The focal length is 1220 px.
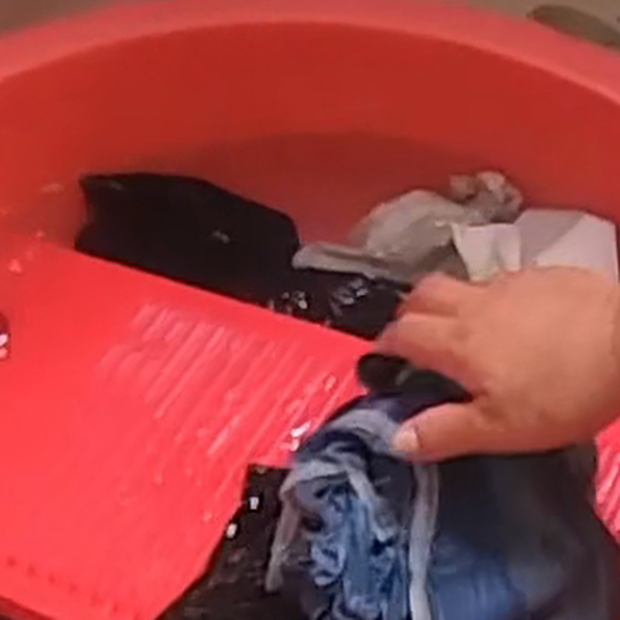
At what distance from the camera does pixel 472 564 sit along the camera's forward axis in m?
0.527

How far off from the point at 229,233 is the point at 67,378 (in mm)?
141

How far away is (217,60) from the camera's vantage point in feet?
2.559

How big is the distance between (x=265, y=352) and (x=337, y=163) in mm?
191

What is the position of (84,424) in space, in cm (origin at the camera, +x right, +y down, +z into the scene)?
(-12.6, 6.5, 69.8)

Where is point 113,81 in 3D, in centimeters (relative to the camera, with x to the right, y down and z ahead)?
(-11.9, -14.0, 77.6)

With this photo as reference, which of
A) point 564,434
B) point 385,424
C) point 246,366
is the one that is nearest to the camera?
point 564,434

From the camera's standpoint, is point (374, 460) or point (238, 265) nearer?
point (374, 460)

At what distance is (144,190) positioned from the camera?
0.803 metres

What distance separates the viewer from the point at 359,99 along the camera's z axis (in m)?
0.799

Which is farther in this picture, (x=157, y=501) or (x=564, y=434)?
(x=157, y=501)

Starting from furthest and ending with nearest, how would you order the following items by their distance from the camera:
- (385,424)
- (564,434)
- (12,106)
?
(12,106)
(385,424)
(564,434)

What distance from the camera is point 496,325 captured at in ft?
1.673

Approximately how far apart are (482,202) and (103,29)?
0.839 ft

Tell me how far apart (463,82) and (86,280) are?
0.265 metres

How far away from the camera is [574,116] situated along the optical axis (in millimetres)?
749

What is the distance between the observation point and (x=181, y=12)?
76.9 centimetres

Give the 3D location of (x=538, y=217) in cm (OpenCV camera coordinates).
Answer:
(14.7, -5.9, 77.7)

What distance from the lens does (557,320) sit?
1.617ft

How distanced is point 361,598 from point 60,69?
39.4cm

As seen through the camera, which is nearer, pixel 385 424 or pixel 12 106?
pixel 385 424

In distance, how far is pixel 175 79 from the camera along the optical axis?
0.784 metres

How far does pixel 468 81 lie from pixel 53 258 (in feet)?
0.926
